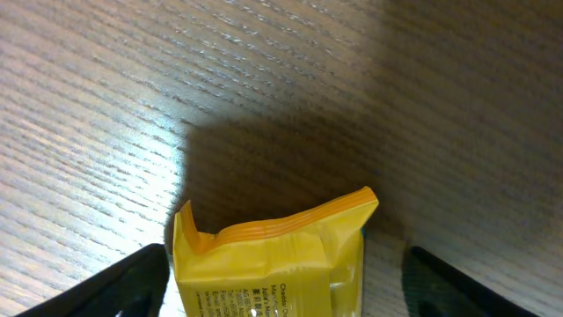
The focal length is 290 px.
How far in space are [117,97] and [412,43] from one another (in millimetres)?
87

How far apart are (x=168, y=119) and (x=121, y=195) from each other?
1.23 inches

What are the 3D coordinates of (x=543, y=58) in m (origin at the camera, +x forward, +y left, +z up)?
(0.079, -0.072, 0.028)

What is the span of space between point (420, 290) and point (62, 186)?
0.386ft

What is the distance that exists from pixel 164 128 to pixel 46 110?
37mm

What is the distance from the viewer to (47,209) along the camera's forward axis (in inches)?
3.80

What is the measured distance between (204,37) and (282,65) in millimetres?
23

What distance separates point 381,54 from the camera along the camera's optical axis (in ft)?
0.262

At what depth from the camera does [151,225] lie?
0.097 m

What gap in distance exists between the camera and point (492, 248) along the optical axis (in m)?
0.095

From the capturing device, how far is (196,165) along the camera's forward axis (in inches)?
3.57

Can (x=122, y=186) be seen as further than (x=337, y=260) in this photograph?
Yes

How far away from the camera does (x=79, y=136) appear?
89 millimetres

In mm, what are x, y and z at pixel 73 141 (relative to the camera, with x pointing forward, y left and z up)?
(90, 67, 5)

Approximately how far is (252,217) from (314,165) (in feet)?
0.088

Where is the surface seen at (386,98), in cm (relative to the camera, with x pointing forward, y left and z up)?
(8.3, -3.0, 1.8)

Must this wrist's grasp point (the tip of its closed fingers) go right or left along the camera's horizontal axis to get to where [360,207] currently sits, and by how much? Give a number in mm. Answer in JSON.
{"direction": "right", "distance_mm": 22}

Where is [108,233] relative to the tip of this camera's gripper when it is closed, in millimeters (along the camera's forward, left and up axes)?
(3, 60, 8)

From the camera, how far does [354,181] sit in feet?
0.297

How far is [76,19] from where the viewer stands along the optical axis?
0.261ft

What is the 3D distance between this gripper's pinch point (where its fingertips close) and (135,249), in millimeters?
51

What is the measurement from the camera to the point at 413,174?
8.9cm

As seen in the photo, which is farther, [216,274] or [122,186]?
[122,186]
